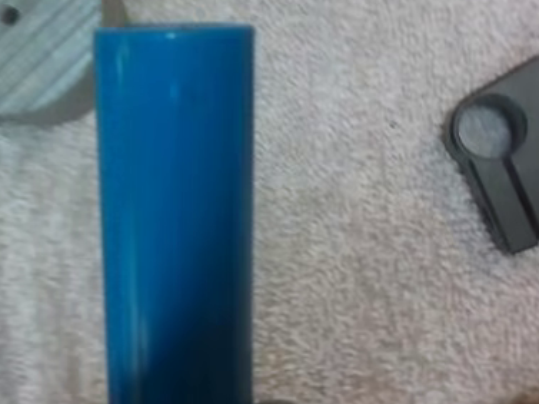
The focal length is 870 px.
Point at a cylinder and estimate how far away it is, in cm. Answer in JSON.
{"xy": [173, 83], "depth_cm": 7.9}
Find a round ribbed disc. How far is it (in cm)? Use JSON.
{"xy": [12, 2], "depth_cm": 22.2}
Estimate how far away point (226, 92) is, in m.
0.081
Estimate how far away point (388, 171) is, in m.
0.228
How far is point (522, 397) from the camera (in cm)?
22.0
